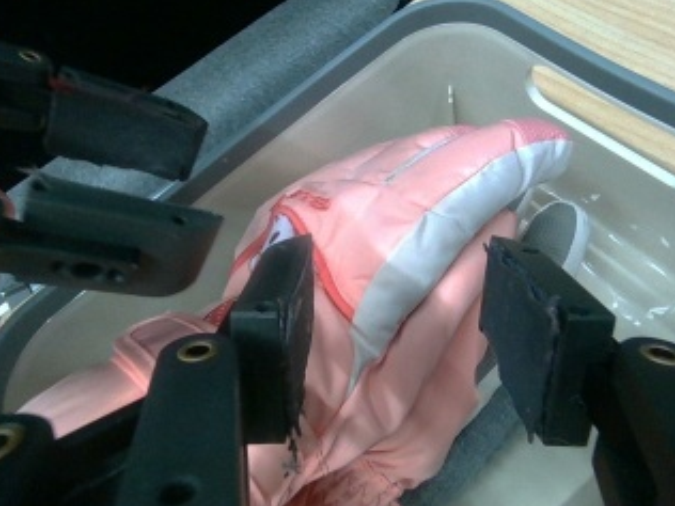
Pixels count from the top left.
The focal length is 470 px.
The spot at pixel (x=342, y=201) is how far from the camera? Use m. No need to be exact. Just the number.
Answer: 0.15
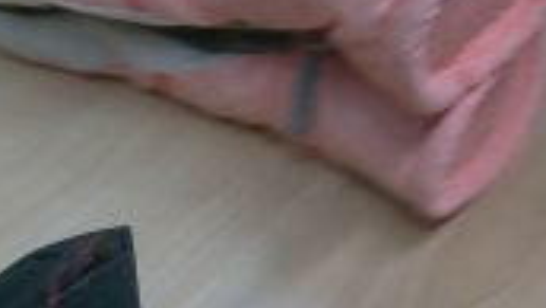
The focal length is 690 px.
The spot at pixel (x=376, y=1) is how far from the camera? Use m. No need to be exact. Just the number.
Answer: 0.16
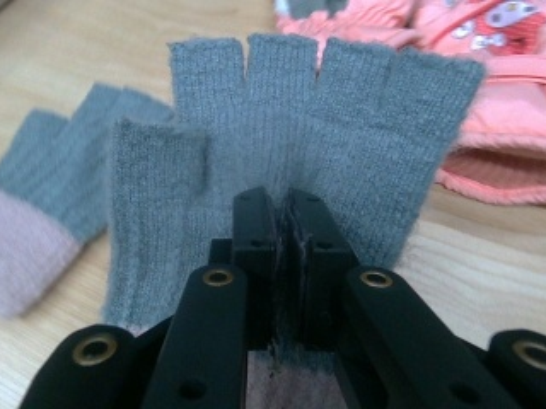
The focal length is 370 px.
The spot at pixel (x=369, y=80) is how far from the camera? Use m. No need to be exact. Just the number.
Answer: 0.11
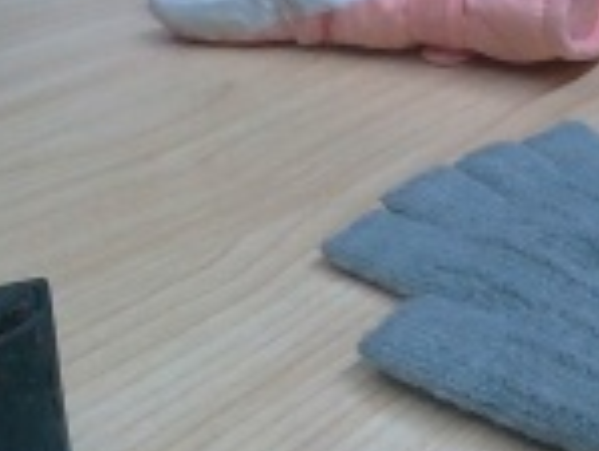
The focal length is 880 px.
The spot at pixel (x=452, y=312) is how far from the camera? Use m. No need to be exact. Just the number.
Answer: 0.19
